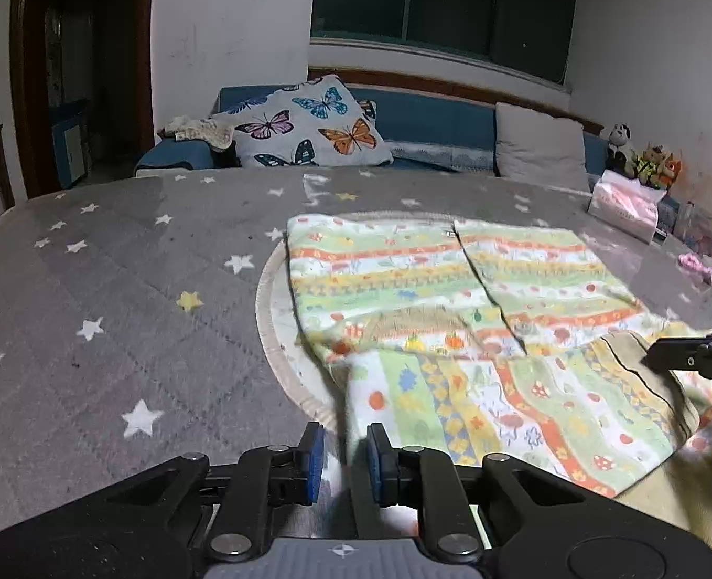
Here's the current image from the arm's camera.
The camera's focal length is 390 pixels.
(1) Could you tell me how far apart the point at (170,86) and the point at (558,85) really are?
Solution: 2.706 m.
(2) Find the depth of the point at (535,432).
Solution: 0.171 m.
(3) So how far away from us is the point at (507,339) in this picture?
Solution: 0.256 m.
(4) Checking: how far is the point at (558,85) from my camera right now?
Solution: 2.477 m.
